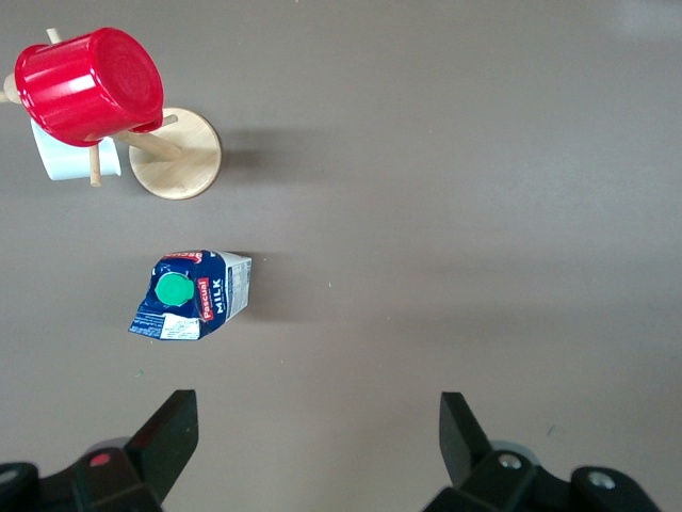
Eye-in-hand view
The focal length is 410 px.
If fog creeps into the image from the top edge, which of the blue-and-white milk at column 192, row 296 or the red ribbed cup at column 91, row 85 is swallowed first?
The red ribbed cup
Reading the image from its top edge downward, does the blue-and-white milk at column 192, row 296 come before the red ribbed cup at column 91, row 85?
No
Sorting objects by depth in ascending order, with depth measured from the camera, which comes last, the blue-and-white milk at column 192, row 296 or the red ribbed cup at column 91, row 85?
The blue-and-white milk
